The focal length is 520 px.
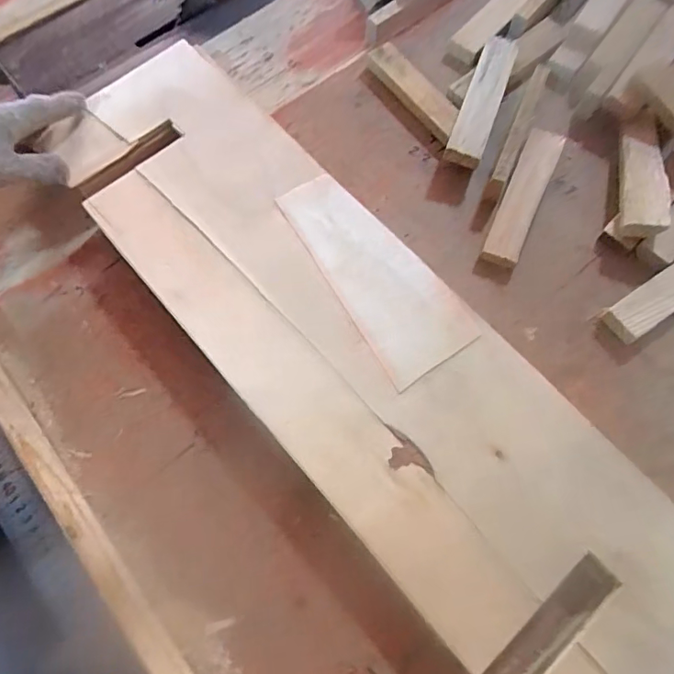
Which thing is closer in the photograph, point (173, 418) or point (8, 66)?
point (173, 418)

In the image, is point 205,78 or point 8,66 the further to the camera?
point 8,66

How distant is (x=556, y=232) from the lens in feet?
1.693

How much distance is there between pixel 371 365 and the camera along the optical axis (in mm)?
439

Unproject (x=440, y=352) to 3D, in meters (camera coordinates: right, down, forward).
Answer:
(0.088, 0.013, 0.442)

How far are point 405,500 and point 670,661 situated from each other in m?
0.207

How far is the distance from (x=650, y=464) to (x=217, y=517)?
0.377 meters

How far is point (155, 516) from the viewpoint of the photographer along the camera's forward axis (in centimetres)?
44.8

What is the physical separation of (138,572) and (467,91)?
0.552 m

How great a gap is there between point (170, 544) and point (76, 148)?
1.317ft

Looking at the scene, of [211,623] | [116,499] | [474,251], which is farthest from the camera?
[474,251]

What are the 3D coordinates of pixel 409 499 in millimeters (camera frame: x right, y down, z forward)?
(56, 126, 403)

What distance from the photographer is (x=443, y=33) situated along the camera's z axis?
1.933ft

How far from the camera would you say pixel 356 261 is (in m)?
0.476

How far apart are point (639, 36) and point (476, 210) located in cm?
25.4

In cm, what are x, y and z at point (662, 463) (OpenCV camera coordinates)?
(28.1, 10.9, 44.8)

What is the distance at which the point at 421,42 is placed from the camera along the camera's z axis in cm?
59.7

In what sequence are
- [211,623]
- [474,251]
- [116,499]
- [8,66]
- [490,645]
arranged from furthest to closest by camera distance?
1. [8,66]
2. [474,251]
3. [116,499]
4. [211,623]
5. [490,645]

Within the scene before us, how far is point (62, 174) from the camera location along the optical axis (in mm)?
506

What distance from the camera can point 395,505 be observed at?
40.2 cm

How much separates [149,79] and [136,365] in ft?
1.038

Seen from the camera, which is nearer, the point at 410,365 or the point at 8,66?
the point at 410,365

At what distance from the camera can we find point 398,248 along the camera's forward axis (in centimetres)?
47.9
